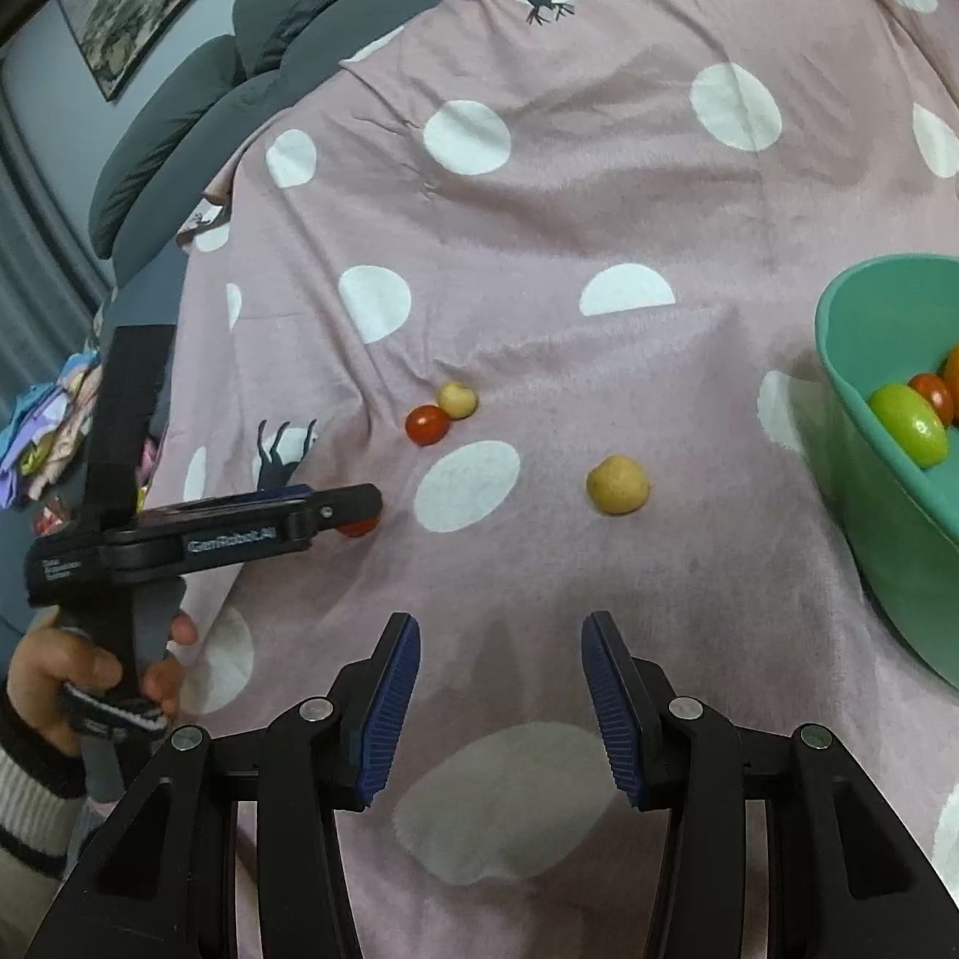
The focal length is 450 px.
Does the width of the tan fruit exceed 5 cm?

no

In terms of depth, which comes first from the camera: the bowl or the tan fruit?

the bowl

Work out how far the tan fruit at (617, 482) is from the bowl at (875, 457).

about 11.2 cm

